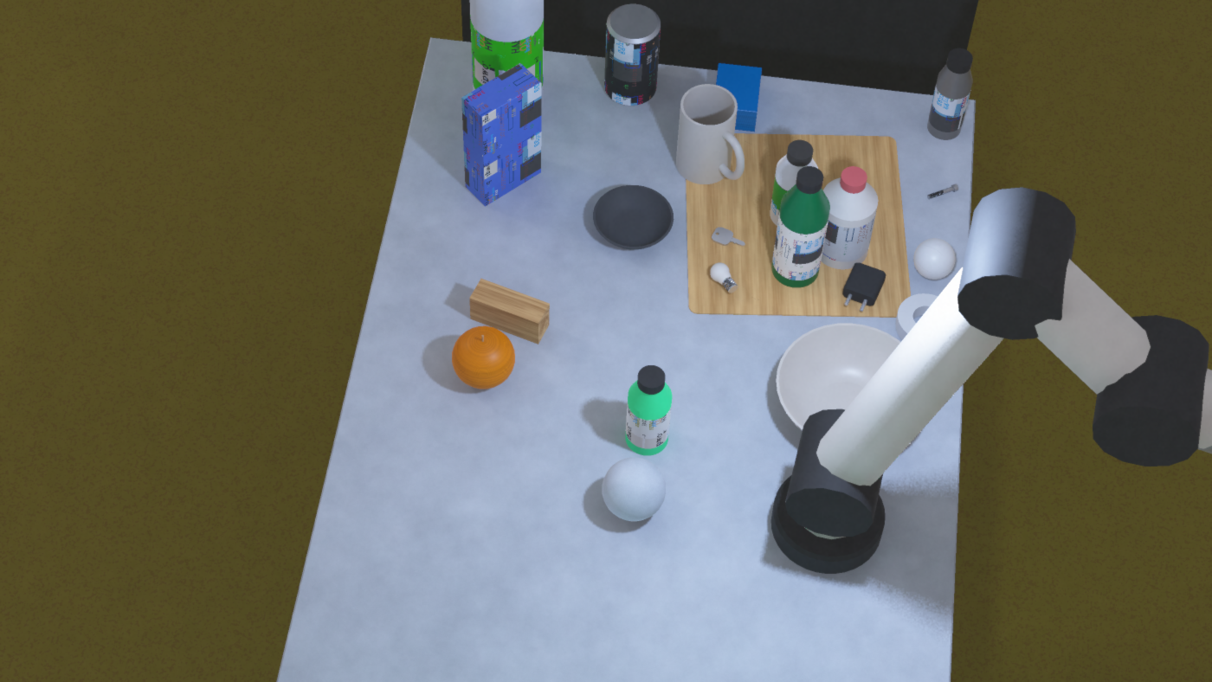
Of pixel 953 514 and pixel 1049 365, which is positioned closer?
pixel 953 514

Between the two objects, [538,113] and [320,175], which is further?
[320,175]

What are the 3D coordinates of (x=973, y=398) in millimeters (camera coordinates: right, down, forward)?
(553, 87, 3281)

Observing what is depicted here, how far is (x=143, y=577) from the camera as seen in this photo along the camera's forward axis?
3070mm

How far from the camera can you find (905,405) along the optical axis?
2113 mm

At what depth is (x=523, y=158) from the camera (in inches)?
103.25

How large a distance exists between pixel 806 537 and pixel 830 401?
0.20m

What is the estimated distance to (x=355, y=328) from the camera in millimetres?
3325

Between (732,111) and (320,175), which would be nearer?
(732,111)

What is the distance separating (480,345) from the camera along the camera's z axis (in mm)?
2442

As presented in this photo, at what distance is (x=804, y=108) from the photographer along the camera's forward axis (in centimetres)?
274.2

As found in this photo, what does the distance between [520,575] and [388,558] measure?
14.5 centimetres

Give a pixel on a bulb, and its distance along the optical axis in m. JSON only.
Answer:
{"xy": [723, 276], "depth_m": 2.562}

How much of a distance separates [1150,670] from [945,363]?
116.6cm

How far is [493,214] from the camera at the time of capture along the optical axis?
2633mm

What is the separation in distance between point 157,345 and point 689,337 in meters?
1.09

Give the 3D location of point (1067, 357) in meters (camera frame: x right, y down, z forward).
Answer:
(0.411, 0.015, 1.938)

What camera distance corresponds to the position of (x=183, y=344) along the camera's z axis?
3300 mm
